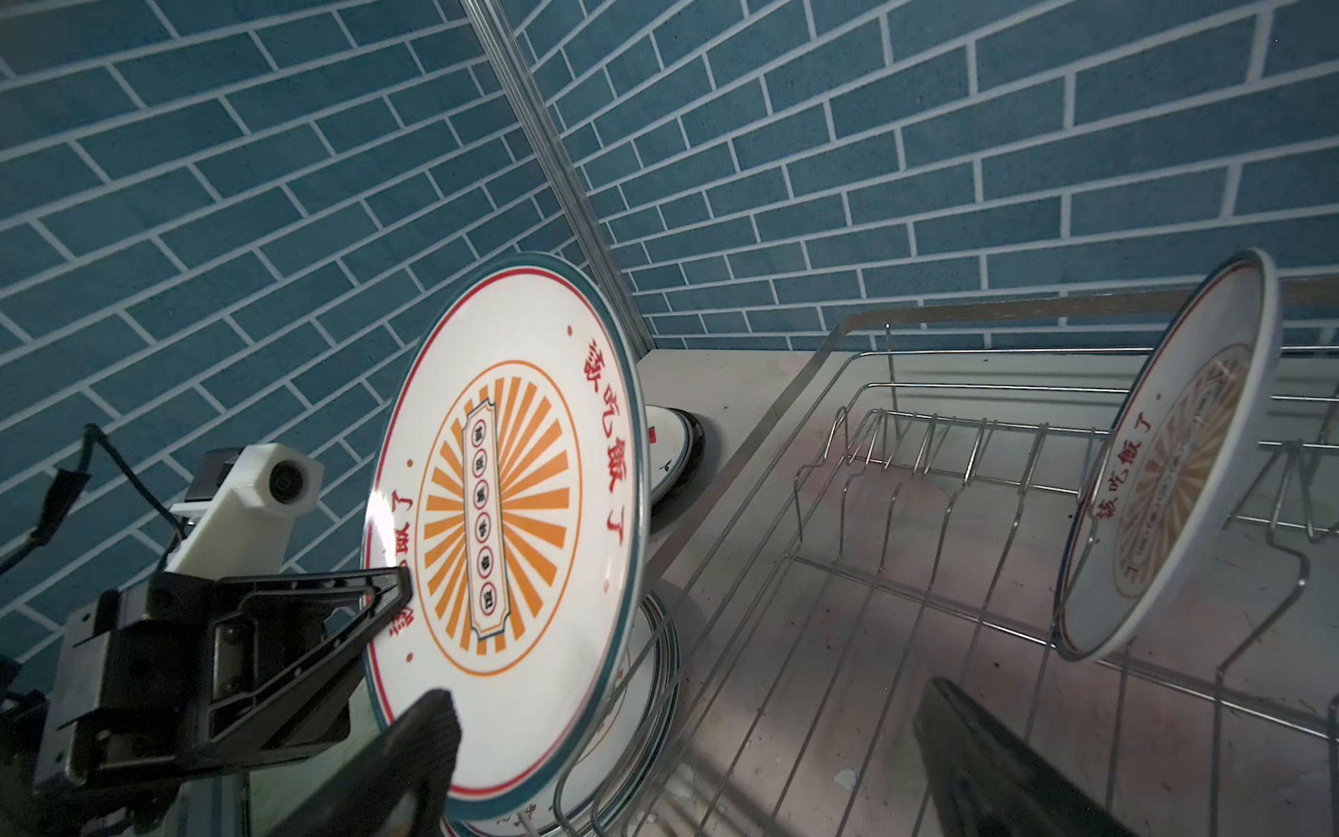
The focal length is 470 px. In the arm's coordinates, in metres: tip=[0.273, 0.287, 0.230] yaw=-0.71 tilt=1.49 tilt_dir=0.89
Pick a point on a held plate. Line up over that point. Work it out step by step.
Held plate: pixel (508, 522)
Spot straight below the gripper: below the image
Offset right in the image: about -0.068 m
Offset up in the image: about 0.082 m
Image right, in the arm's axes = (cos(yaw), sin(yaw)) = (cos(-0.71), sin(-0.71)) = (0.758, -0.652)
Image up, in the arm's axes = (-sin(yaw), cos(yaw)) = (0.652, 0.758)
Move = offset right * image right + offset up * image up = -0.068 * (0.758, -0.652) + 0.082 * (0.652, 0.758) = (0.002, 0.106) m
New position = tip + move = (0.273, 0.287) + (0.002, 0.106) = (0.275, 0.393) m
Length of the move = sqrt(0.002^2 + 0.106^2) = 0.106 m
Lined up before moving (within 0.02 m)? 0.106 >= 0.02, so no
